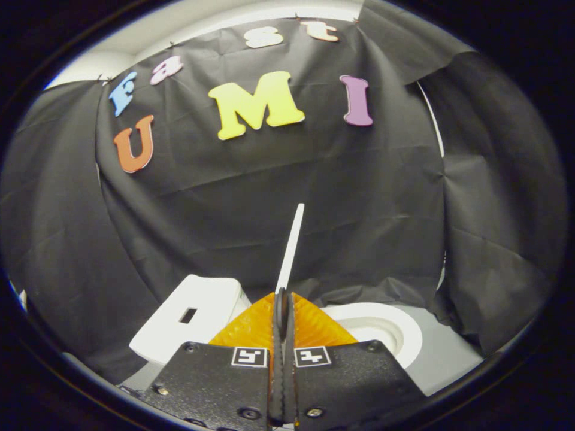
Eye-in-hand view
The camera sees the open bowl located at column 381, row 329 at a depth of 391 mm.
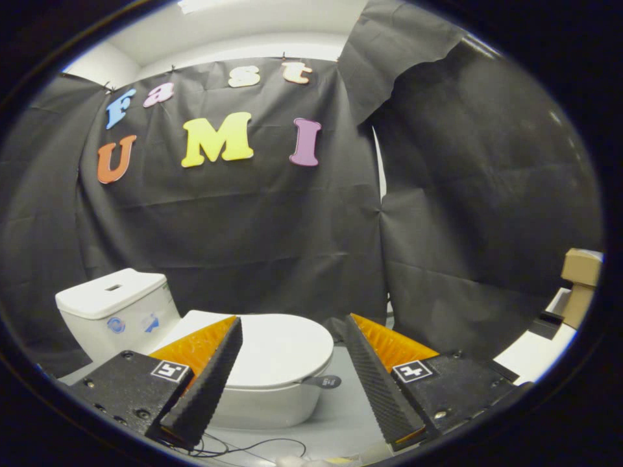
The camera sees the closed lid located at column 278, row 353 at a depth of 395 mm.
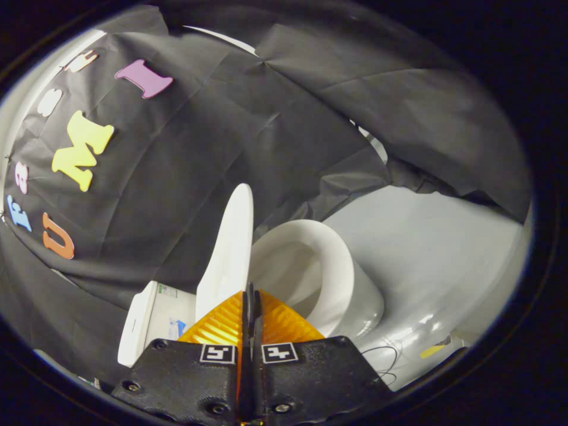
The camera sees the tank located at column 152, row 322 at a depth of 321 mm.
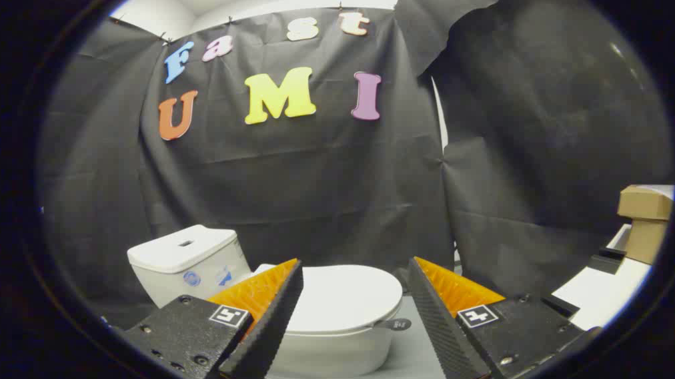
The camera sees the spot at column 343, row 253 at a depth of 1193 mm.
